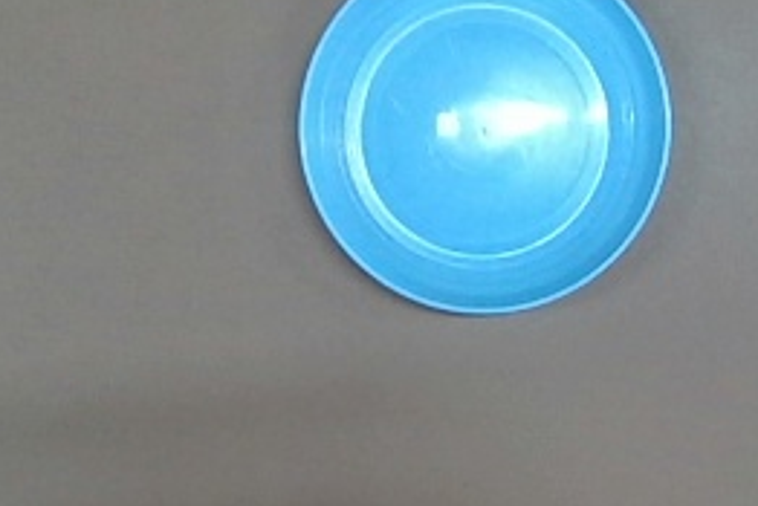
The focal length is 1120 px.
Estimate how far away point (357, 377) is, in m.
0.637
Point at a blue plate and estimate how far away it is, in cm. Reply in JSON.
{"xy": [487, 102], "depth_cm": 61.4}
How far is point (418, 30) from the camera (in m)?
0.610
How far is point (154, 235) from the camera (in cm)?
62.9
